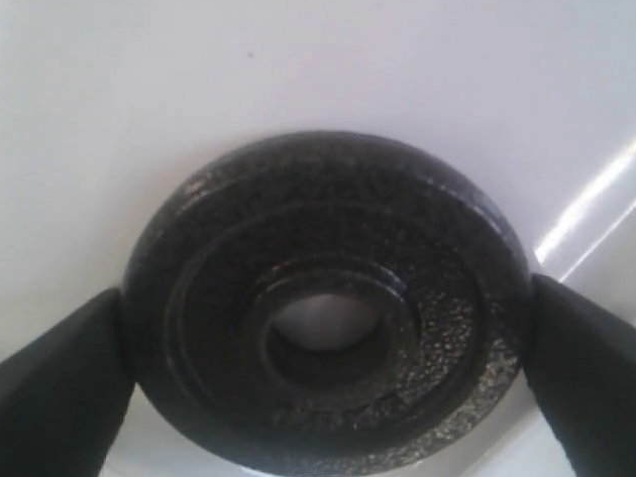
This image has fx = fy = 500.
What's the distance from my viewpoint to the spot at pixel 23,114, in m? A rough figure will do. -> 0.11 m
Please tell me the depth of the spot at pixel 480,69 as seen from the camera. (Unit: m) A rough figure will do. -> 0.11 m
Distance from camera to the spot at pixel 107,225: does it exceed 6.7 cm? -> yep
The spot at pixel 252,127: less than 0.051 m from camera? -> nope
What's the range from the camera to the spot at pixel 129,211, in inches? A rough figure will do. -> 5 in
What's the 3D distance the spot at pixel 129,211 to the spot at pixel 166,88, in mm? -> 31 mm
